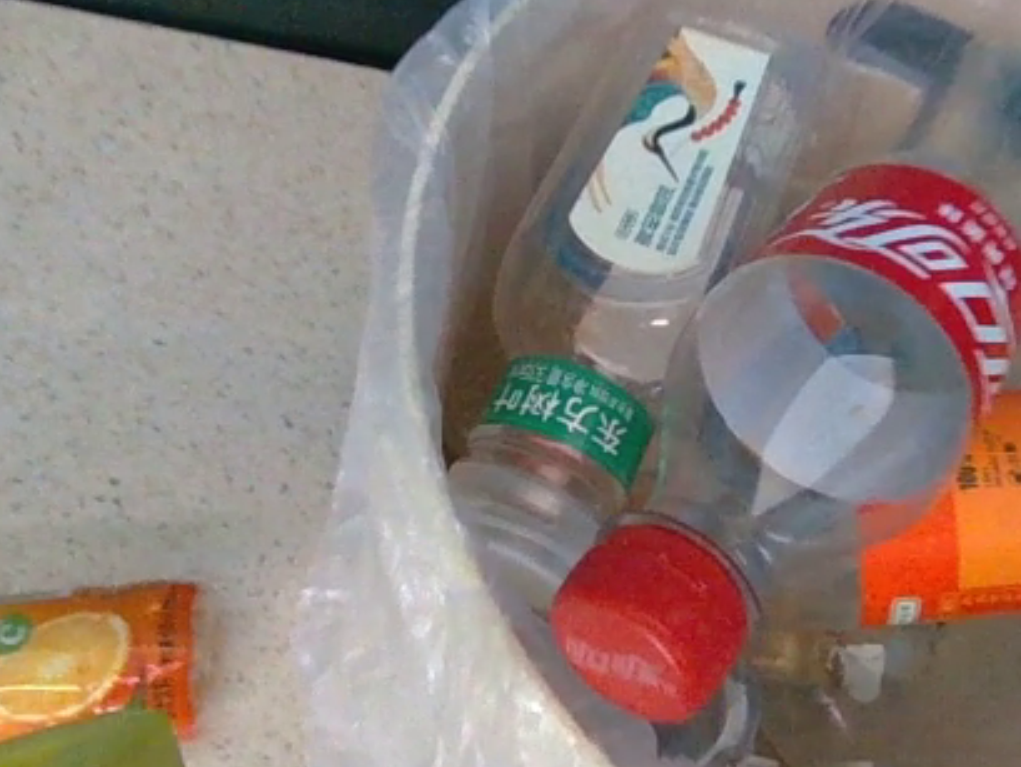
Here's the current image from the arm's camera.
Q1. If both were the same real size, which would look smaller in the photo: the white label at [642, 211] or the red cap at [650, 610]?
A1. the white label

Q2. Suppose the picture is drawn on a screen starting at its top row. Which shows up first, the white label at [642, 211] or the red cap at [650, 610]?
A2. the white label

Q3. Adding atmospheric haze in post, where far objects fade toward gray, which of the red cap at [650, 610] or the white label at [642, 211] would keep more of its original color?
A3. the red cap

